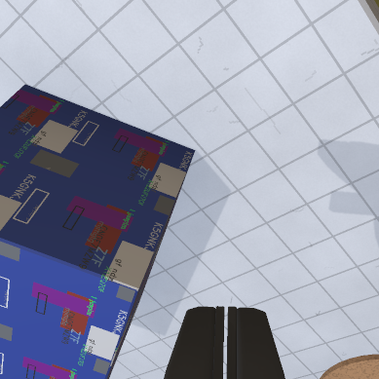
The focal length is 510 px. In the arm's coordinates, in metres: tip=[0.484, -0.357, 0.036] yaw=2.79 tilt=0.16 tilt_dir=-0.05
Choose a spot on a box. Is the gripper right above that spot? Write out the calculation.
Box: at (37, 254)
Spot straight below the gripper: (275, 86)
Gap right in the image ≈ -0.071 m
Gap up in the image ≈ -0.025 m
Image right, in the arm's axes = (cos(yaw), sin(yaw)) = (cos(2.79), sin(2.79)) = (-0.939, 0.344)
Image up, in the arm's axes = (-sin(yaw), cos(yaw)) = (-0.344, -0.939)
Move = gap right * image right + gap up * image up = -0.071 * (-0.939, 0.344) + (-0.025) * (-0.344, -0.939) = (0.075, -0.001) m
Target = tip + move = (0.484, -0.357) + (0.075, -0.001) = (0.559, -0.358) m
Length of the move = sqrt(0.075^2 + (-0.001)^2) = 0.075 m
Lined up (within 0.02 m)? 0.075 >= 0.02, so no
